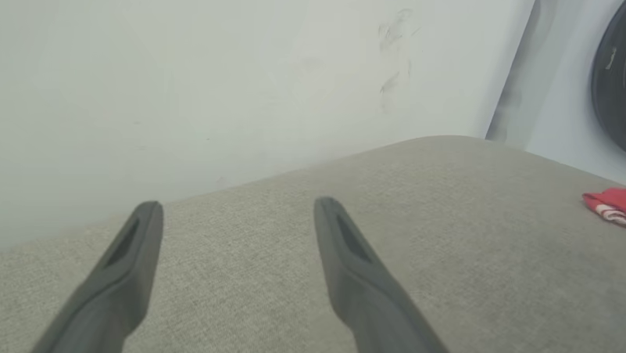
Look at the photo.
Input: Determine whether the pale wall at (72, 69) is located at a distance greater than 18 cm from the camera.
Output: yes
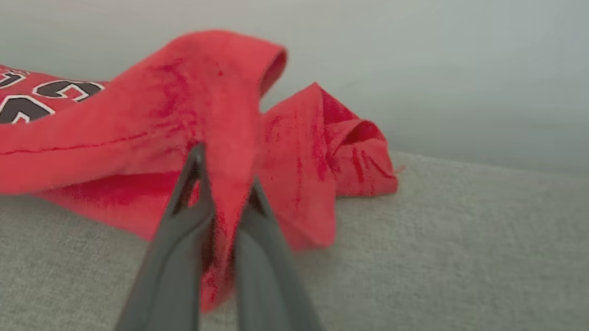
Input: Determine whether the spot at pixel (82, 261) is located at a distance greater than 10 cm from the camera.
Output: yes
